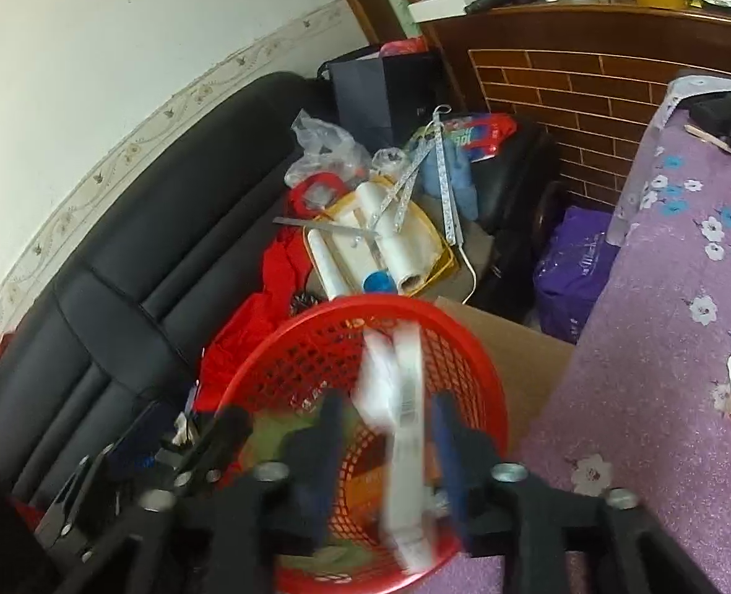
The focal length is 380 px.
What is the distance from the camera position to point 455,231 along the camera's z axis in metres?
0.713

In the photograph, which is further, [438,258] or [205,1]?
[205,1]

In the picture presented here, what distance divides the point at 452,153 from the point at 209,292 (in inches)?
27.78

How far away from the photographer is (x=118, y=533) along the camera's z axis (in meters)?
0.054

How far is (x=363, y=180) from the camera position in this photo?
88.0 centimetres

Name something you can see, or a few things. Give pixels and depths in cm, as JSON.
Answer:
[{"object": "black sofa", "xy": [156, 245], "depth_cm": 88.8}, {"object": "cardboard box", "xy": [516, 356], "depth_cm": 37.4}, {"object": "basket", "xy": [280, 344], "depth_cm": 29.0}]

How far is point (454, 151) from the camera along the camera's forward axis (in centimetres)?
84.2

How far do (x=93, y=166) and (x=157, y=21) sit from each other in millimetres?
508

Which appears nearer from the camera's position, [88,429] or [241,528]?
[241,528]

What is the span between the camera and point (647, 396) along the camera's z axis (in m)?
0.172

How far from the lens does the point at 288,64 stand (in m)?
1.154

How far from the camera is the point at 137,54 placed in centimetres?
84.9

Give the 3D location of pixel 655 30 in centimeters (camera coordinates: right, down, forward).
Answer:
(52.7, -50.1, 41.2)

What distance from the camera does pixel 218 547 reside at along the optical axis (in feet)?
0.178

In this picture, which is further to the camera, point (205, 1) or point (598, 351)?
point (205, 1)

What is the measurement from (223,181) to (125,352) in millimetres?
527

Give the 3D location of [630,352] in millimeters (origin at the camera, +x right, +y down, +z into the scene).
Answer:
(165, 35, 194)

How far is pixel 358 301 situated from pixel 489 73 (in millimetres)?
904
